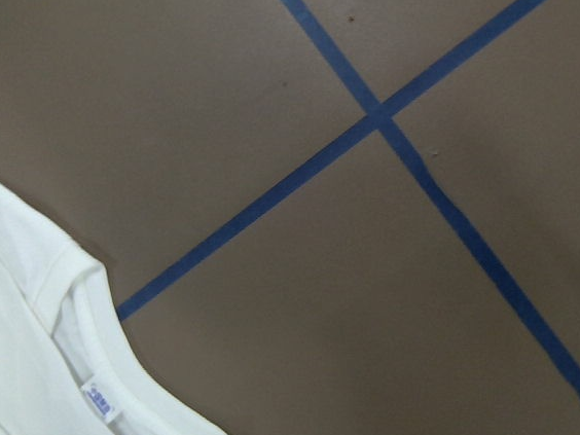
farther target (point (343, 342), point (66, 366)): Point (66, 366)
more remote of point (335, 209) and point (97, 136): Point (97, 136)
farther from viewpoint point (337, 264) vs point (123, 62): Point (123, 62)
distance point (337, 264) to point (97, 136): 18.3 cm
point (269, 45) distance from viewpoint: 29.4 cm
